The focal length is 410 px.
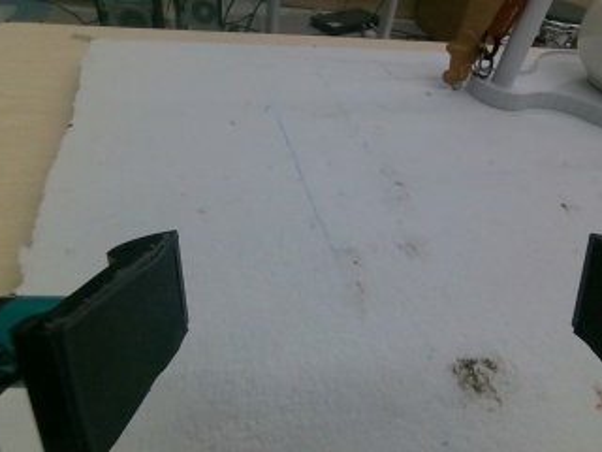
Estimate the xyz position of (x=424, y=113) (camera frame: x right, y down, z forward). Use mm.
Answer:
(102, -92, 328)

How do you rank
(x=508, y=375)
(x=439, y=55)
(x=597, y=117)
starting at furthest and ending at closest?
(x=439, y=55), (x=597, y=117), (x=508, y=375)

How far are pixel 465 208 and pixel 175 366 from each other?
0.607 ft

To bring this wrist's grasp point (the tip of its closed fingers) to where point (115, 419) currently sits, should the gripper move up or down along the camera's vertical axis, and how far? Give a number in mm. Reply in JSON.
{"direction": "down", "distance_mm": 22}

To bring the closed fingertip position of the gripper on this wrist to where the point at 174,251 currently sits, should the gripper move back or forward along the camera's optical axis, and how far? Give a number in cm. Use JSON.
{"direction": "back", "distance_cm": 2.9}

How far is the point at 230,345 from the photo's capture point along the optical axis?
0.17m

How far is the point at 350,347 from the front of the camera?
0.17 metres

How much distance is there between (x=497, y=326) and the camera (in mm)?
187

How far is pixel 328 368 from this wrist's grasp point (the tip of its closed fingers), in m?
0.07

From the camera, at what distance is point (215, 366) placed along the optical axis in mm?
163

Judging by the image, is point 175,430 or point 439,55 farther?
point 439,55

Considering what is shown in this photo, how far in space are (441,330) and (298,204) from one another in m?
0.10

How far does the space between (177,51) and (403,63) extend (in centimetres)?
21.1

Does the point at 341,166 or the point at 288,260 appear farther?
the point at 341,166

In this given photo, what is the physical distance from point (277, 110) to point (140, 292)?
0.25 meters

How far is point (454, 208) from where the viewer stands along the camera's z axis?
246 mm

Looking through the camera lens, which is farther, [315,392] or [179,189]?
[179,189]

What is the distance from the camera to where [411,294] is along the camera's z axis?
0.20 meters

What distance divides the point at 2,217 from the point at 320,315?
0.593 feet

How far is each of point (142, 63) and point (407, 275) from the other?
0.27m

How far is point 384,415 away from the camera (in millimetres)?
154

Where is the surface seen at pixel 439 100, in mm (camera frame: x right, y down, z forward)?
(122, -110, 348)

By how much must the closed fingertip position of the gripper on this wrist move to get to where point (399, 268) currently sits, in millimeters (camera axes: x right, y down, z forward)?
(31, 14, 95)

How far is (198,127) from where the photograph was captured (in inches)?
10.96

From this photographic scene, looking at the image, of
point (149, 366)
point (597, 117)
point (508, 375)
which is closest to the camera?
point (149, 366)

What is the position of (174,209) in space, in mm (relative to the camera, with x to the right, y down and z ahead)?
(-66, -8, 222)

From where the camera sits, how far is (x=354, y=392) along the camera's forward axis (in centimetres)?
16.0
